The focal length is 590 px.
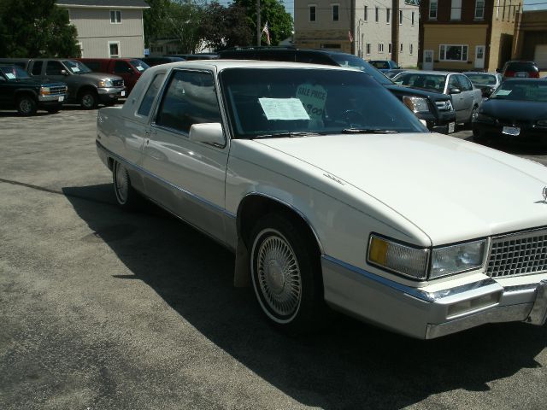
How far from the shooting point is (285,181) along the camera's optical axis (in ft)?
11.6

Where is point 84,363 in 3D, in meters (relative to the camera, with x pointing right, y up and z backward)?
(-1.10, -0.92, -3.42)

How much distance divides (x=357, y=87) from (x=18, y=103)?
1625cm

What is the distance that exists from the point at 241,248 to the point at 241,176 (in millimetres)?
516

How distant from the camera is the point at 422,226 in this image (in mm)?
2896

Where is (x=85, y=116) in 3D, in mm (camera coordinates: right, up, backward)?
(-5855, 2748, -18234)

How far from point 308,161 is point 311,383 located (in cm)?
129

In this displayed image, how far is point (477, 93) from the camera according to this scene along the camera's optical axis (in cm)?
1599

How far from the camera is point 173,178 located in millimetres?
4871

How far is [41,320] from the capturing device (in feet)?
13.0

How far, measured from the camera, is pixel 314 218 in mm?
3295

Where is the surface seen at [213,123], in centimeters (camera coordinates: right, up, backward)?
(-44, 59, -426)

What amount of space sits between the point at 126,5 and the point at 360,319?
48.6m

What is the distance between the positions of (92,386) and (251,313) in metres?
1.28

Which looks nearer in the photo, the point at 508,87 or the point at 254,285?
the point at 254,285

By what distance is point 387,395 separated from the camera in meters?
3.12

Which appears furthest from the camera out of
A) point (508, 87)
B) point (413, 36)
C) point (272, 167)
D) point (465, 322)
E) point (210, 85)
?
point (413, 36)

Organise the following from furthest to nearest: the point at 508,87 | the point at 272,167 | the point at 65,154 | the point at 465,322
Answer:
the point at 508,87
the point at 65,154
the point at 272,167
the point at 465,322

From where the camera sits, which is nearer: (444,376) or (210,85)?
(444,376)

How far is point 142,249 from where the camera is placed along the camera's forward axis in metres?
5.43

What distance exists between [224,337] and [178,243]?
2.01 metres

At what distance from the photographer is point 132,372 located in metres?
3.32

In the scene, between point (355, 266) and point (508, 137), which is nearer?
point (355, 266)
